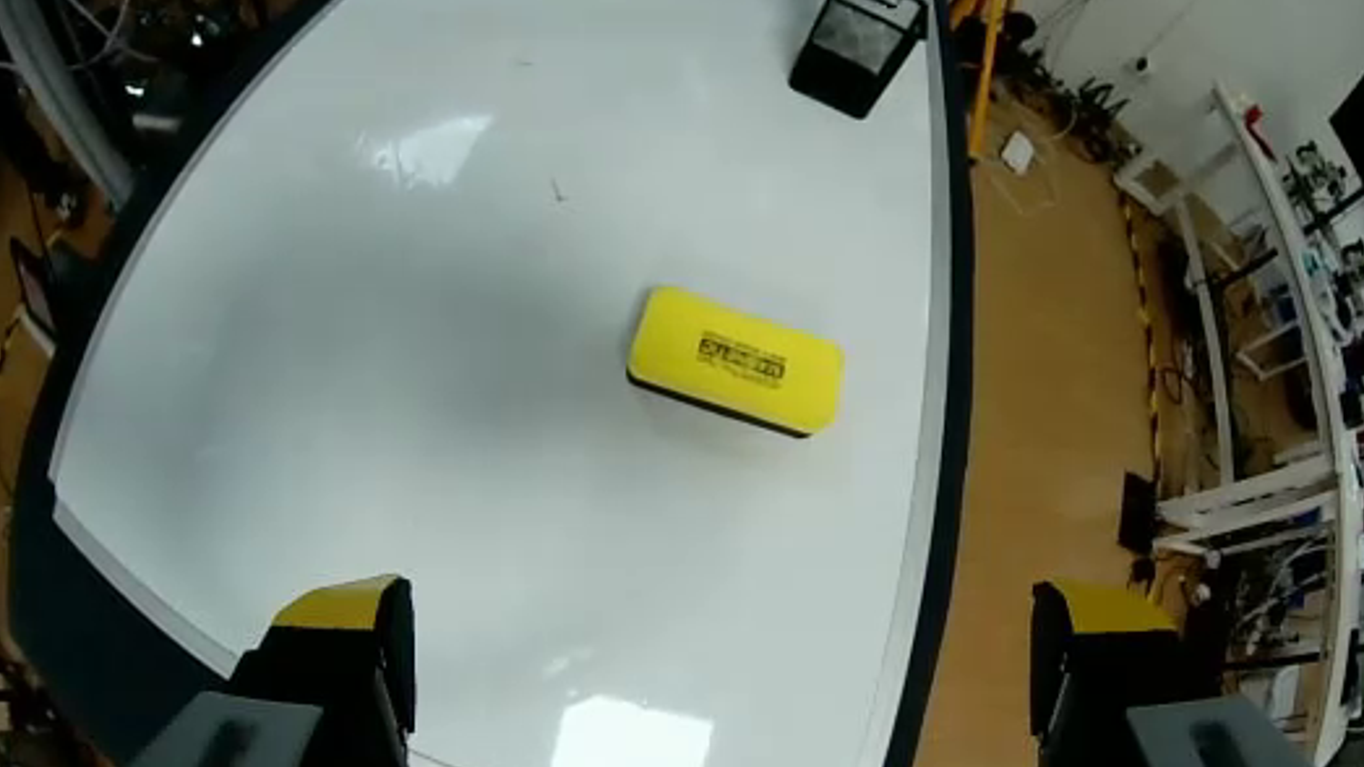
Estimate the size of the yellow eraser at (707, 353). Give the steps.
Physical span ≈ 10.9 cm
Endpoints: (637, 329), (837, 398)
Span in the image = √((837 − 637)² + (398 − 329)²) = 212 px
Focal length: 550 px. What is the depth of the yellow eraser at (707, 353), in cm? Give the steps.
Depth = focal length × physical span ÷ span in the image = 550 × 10.9 ÷ 212 = 28.3 cm
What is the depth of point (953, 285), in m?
0.37
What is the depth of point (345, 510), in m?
0.22
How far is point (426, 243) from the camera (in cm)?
28.6
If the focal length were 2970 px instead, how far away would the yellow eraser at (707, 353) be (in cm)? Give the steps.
Depth = focal length × physical span ÷ span in the image = 2970 × 10.9 ÷ 212 = 152.7 cm
